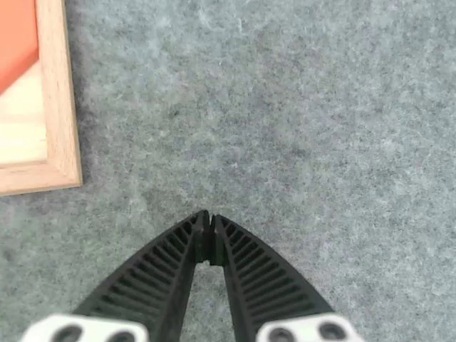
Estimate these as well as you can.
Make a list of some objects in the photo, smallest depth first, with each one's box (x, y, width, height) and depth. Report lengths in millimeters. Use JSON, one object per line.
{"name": "orange block", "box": [0, 0, 38, 93], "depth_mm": 128}
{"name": "wooden tray", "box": [0, 0, 82, 195], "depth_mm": 131}

